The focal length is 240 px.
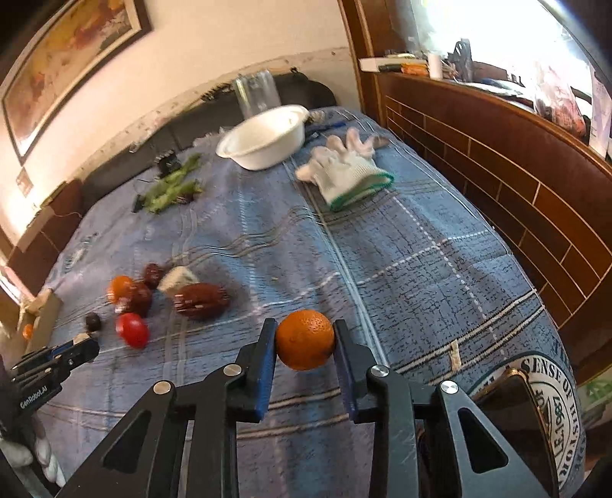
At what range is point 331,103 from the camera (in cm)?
107.0

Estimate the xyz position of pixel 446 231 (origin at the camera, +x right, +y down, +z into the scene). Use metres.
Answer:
(0.114, -0.026, 0.159)

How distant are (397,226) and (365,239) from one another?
0.029 meters

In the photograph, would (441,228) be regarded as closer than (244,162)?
Yes

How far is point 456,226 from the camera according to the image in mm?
164

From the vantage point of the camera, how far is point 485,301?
11.7 centimetres

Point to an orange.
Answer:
(305, 339)

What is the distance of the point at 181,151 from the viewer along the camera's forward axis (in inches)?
43.14

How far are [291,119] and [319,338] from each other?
35.0cm

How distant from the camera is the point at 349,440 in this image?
0.092m

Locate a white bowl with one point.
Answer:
[264, 140]

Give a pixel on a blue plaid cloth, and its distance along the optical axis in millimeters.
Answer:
(383, 249), 172 millimeters

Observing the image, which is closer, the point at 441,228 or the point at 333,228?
the point at 441,228

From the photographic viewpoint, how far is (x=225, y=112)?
1.038 metres

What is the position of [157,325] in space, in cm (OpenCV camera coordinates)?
(-13.0, 5.5, 17.8)

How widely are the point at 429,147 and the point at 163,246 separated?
0.683m

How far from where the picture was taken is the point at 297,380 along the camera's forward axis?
123mm

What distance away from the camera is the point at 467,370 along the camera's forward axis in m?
0.098

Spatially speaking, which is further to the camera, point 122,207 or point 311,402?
point 122,207

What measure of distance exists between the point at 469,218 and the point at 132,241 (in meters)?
0.419
